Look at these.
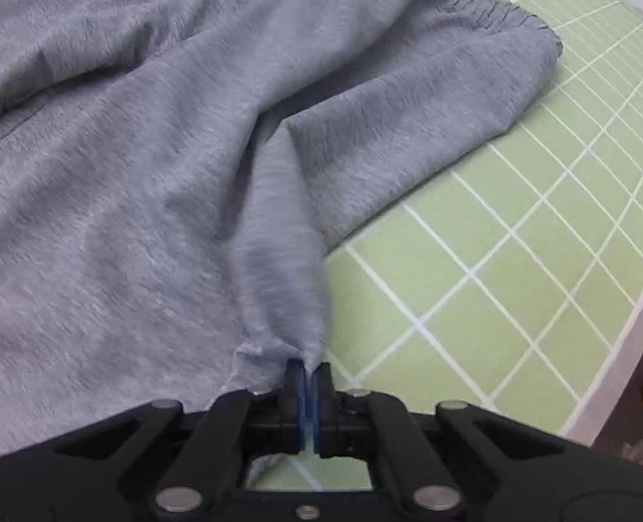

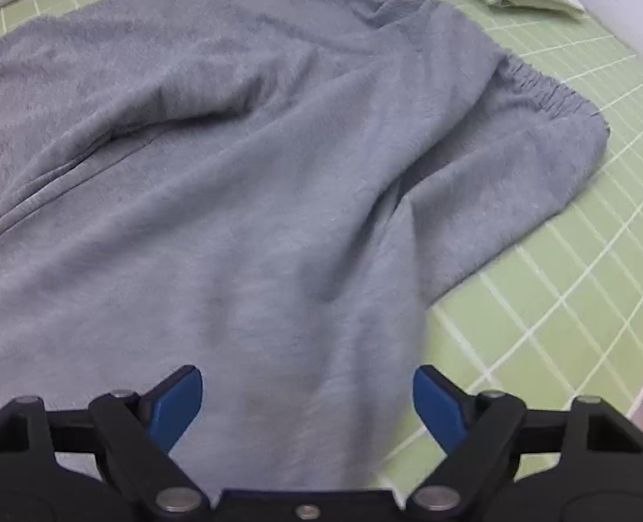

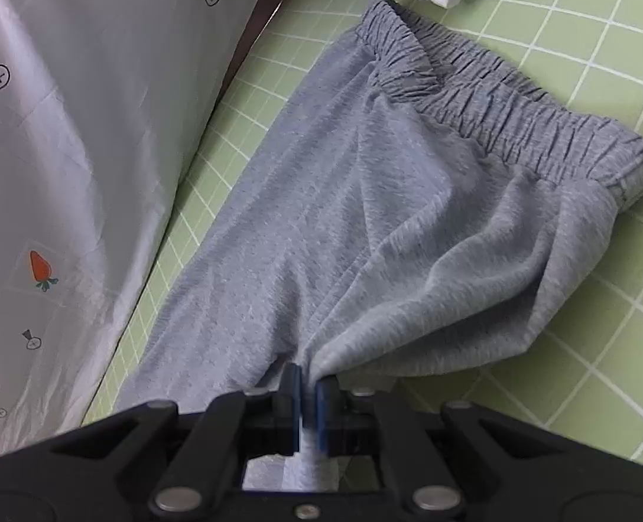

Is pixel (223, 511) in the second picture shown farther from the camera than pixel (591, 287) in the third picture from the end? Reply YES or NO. NO.
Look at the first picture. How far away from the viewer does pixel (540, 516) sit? 1.9 inches.
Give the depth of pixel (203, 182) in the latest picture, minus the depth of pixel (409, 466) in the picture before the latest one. 13.3 inches.
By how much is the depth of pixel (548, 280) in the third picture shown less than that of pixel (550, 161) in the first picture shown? 4.2 inches.
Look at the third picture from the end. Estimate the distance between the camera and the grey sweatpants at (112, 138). 7.6 inches.
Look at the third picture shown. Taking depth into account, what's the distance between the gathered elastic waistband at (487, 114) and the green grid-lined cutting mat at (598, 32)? 4.5 inches.
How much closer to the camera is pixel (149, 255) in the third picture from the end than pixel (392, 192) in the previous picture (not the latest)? 3.1 inches.
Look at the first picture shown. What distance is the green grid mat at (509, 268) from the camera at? 8.5 inches.
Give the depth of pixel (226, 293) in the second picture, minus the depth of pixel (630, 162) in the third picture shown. 2.6 inches.
